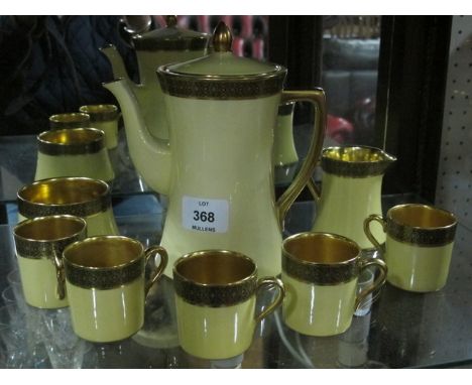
The range from the camera to the coffee pot lid at (222, 74) is 68.8 centimetres.
Along its longest axis, the coffee pot lid at (222, 74) measures 9.7 centimetres.
